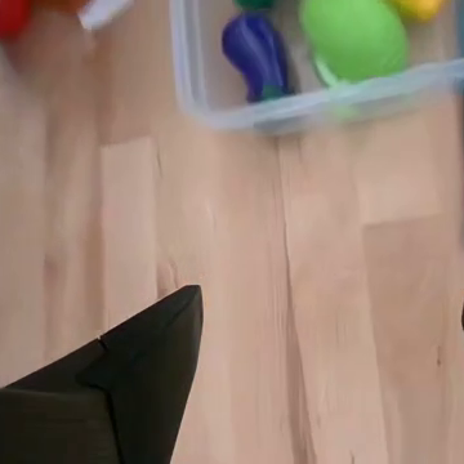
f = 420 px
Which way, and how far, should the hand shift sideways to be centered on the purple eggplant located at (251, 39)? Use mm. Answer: left 34 millimeters
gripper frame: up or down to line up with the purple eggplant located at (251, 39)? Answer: up
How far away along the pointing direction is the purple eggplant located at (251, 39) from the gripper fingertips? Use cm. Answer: 18.4 centimeters
